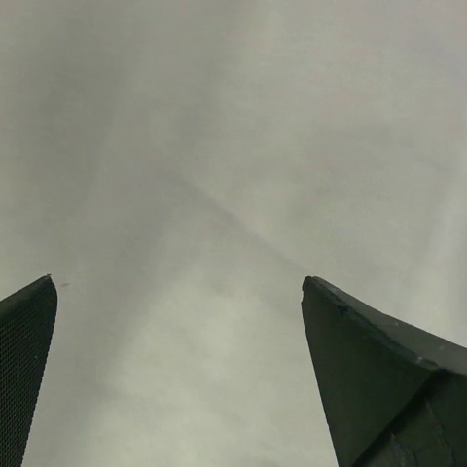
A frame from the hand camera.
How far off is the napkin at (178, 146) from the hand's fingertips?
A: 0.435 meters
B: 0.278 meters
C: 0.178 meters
C
